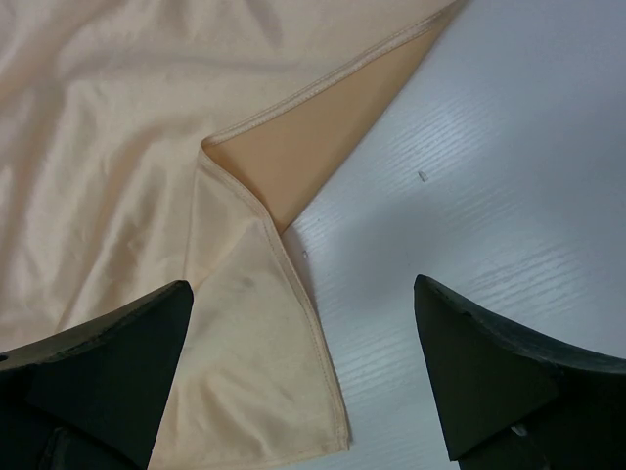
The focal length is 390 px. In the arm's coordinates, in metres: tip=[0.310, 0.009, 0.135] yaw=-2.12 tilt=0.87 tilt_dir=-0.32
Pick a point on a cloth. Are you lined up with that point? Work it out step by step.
Cloth: pixel (115, 211)
Spot straight below the gripper: (352, 261)
Error right in the image ≈ -0.182 m
Error up in the image ≈ 0.036 m
Image right, in the arm's axes = (cos(yaw), sin(yaw)) = (cos(-2.12), sin(-2.12)) = (-0.522, -0.853)
Image up, in the arm's axes = (-sin(yaw), cos(yaw)) = (0.853, -0.522)
Move = error right · image right + error up · image up = -0.182 · (-0.522, -0.853) + 0.036 · (0.853, -0.522) = (0.126, 0.136) m
Goal = tip + move = (0.310, 0.009) + (0.126, 0.136) = (0.436, 0.145) m
Length of the move = √(0.126² + 0.136²) = 0.185 m
Lined up (within 0.02 m)? 0.185 ≥ 0.02, so no
